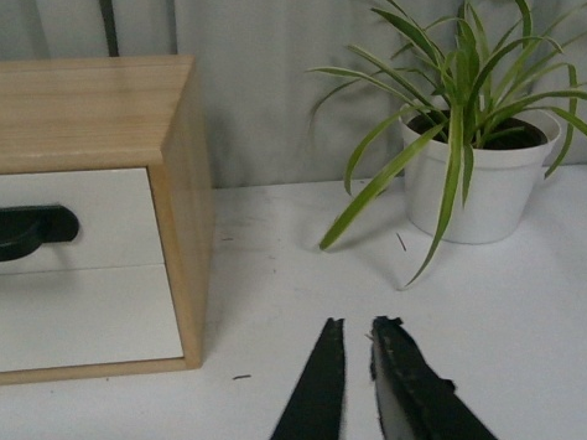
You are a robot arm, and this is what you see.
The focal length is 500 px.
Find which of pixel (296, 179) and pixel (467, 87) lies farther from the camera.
pixel (296, 179)
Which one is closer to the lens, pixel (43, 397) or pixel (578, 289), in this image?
pixel (43, 397)
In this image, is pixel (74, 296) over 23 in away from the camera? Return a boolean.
False
